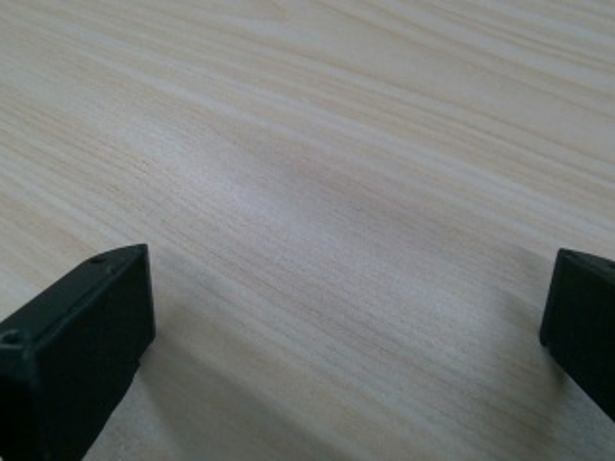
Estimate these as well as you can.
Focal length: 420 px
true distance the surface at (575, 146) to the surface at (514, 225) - 36 mm
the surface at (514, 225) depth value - 113 mm
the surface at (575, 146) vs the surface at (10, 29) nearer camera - The surface at (575, 146)
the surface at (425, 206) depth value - 115 mm
